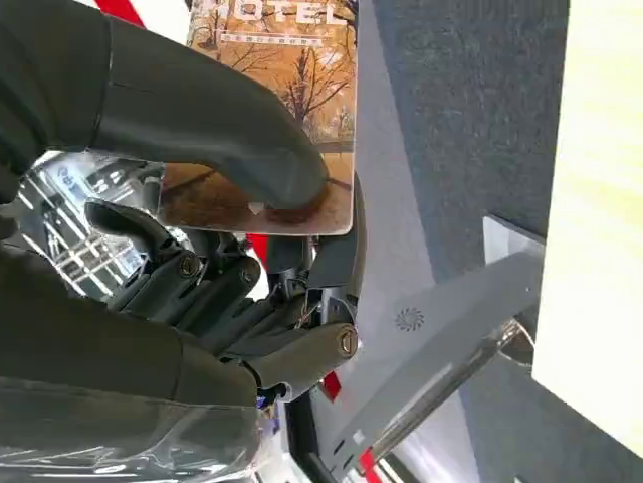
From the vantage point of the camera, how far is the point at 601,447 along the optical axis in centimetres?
197.9

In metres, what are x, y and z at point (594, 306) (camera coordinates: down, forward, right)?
(0.050, 0.331, 0.208)

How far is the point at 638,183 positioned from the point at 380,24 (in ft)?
4.87

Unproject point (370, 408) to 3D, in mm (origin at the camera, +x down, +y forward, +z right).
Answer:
(471, 1228, 138)

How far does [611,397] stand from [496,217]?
131.8 centimetres

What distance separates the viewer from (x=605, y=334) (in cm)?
33.8

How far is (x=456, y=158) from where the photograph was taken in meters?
1.63

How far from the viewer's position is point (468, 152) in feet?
5.08

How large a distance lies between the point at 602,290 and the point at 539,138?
3.590ft

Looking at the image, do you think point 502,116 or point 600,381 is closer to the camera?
point 600,381

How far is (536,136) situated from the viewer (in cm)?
127.0

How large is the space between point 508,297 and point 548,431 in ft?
4.33

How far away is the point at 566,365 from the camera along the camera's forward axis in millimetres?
407

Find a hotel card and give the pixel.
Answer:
[330,99]

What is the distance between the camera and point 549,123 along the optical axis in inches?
47.41

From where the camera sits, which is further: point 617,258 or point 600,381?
point 600,381

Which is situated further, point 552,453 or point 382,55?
point 552,453

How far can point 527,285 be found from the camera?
1513 millimetres
